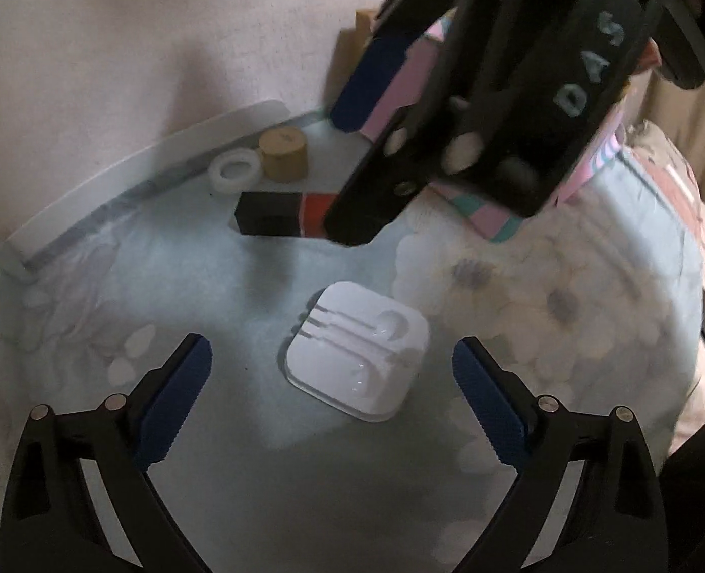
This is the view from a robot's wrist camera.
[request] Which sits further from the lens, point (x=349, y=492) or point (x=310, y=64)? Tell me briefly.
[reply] It's point (x=310, y=64).
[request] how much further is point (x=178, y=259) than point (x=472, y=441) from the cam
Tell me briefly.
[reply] Just about 4.3 centimetres.
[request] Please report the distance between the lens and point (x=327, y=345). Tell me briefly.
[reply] It's roughly 18.4 centimetres from the lens.
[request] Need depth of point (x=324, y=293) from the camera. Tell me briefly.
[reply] It's about 19.4 centimetres away.
